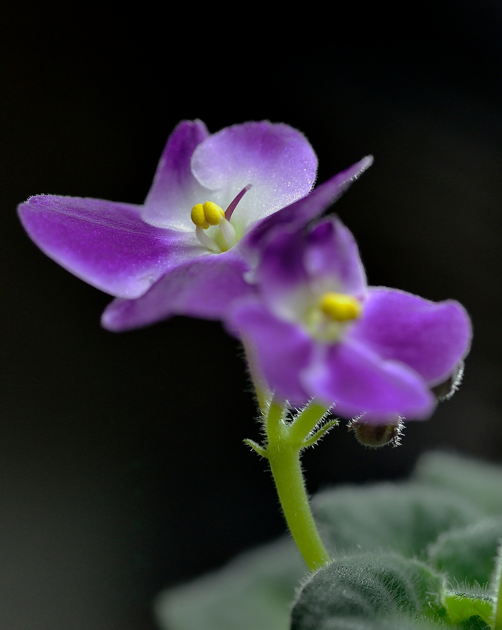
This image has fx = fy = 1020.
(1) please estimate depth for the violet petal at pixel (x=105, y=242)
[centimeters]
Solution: The violet petal at pixel (x=105, y=242) sits about 10.1 centimeters away.
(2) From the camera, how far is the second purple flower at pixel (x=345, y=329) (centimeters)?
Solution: Looks like 8.5 centimeters.
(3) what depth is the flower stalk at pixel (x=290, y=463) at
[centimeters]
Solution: 10.7 centimeters or so.
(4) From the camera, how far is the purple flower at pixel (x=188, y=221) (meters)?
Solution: 0.111 meters or so.
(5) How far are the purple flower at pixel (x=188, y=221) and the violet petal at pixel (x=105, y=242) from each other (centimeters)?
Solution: I'd say 1.3 centimeters.
